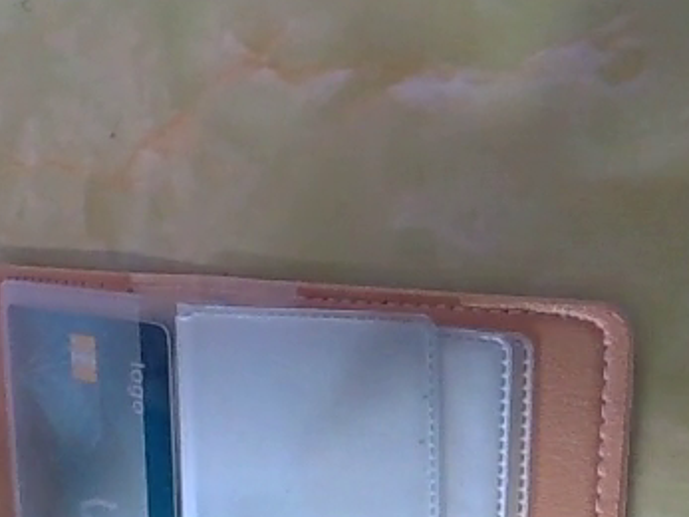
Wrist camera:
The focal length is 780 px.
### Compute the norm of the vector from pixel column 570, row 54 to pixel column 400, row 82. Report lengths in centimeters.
2.9 centimeters

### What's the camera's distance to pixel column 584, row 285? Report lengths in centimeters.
12.6 centimeters

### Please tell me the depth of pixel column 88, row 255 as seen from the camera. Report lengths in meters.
0.181 meters

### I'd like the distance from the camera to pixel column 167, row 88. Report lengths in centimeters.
16.5 centimeters

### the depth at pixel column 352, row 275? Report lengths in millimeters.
146 millimeters

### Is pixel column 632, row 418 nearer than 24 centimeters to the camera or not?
yes

